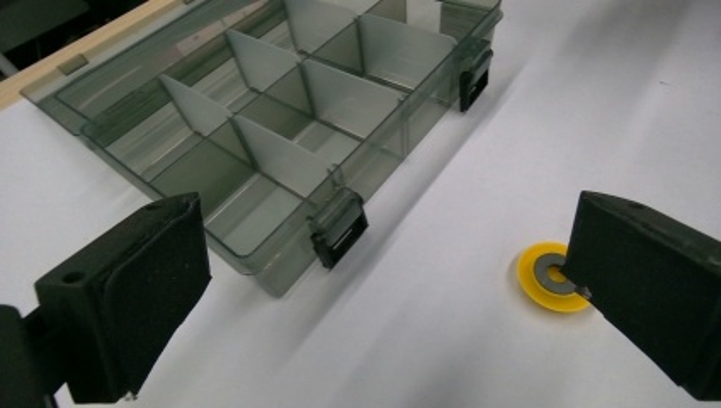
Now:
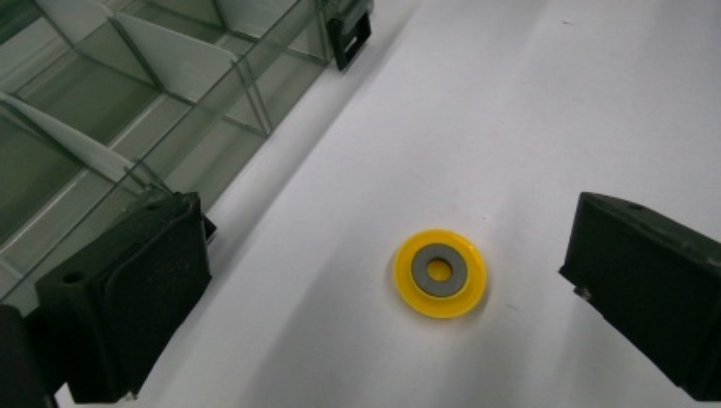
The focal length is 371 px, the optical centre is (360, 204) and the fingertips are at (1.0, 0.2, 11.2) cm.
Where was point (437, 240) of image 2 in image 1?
[555, 251]
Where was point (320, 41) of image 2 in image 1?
[449, 88]
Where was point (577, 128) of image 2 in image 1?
[675, 172]
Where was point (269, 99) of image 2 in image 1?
[410, 131]
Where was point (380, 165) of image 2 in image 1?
[498, 189]
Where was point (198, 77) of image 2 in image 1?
[355, 109]
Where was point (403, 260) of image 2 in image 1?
[526, 263]
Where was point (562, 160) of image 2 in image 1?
[661, 197]
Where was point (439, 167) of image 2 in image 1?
[550, 194]
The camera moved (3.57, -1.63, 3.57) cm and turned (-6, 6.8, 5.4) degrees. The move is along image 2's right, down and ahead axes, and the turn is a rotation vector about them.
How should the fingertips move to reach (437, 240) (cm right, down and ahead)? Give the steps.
Same point in image 1: (555, 251)
Lens distortion: small
Without the rotation = (555, 251) rotated by (6, -6.8, -5.4) degrees = (503, 195)
Parallax in x = 503 - 437 = 66 px
Pixels from centre = 503 - 360 = 143 px
Depth = (focal length * move right - pixels from centre * move ahead) / parallax = (371 * 3.57 - 143 * 3.57) / 66 = (1324.47 - 510.51) / 66 = 813.96 / 66 = 12.3 cm
Right of the camera = (x - centre x) * depth / focal length = (437 - 360) * 12.3 / 371 = 2.6 cm
Down from the camera = (y - centre y) * depth / focal length = (240 - 204) * 12.3 / 371 = 1.2 cm
Offset = (right, down, depth) - fingertips = (2.6, 1.2, 12.3) - (1.0, 0.2, 11.2) = (1.6, 1.0, 1.1) cm
Between the fingers? maybe
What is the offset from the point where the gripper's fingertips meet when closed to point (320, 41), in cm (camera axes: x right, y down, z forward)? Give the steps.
Same point in image 1: (449, 88)
Lens distortion: small
Without the rotation = (449, 88) rotated by (6, -6.8, -5.4) degrees = (393, 40)
Parallax in x = 393 - 320 = 73 px
Pixels from centre = 393 - 360 = 33 px
Depth = (focal length * move right - pixels from centre * move ahead) / parallax = (371 * 3.57 - 33 * 3.57) / 73 = (1324.47 - 117.81) / 73 = 1206.66 / 73 = 16.5 cm
Right of the camera = (x - centre x) * depth / focal length = (320 - 360) * 16.5 / 371 = -1.8 cm
Down from the camera = (y - centre y) * depth / focal length = (41 - 204) * 16.5 / 371 = -7.2 cm
Offset = (right, down, depth) - fingertips = (-1.8, -7.2, 16.5) - (1.0, 0.2, 11.2) = (-2.8, -7.4, 5.3) cm
Between the fingers? no
